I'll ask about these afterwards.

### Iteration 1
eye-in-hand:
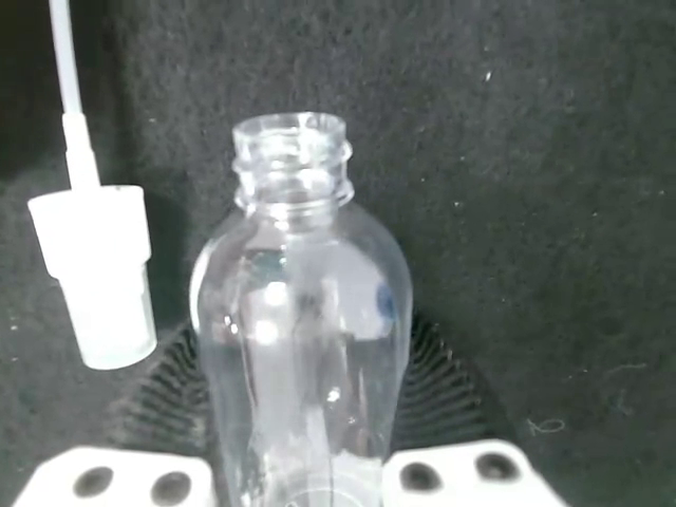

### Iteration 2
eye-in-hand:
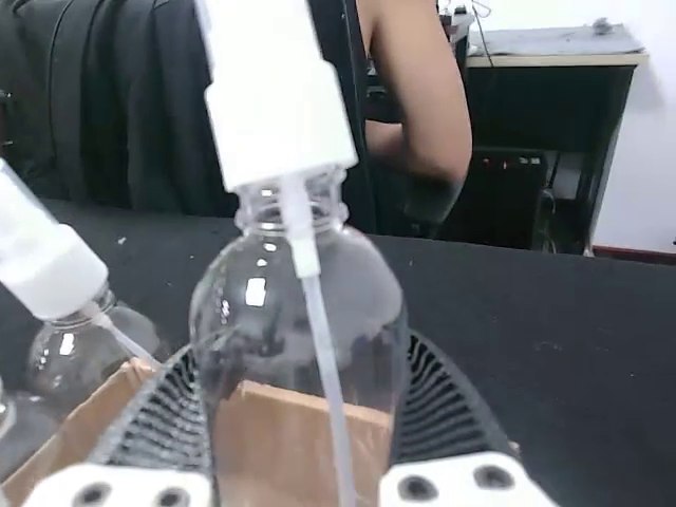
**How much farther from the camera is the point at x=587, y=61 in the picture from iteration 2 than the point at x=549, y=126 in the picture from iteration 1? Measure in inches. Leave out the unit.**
42.3

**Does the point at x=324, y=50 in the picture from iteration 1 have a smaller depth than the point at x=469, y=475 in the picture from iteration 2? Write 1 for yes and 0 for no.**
0

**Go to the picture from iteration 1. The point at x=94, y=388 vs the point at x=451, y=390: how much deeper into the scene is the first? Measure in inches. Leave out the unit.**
1.5

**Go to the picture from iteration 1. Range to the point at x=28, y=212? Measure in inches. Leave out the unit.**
4.7

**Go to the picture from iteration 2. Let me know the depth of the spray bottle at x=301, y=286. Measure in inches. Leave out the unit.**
3.7

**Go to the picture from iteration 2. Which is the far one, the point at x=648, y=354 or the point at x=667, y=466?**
point at x=648, y=354

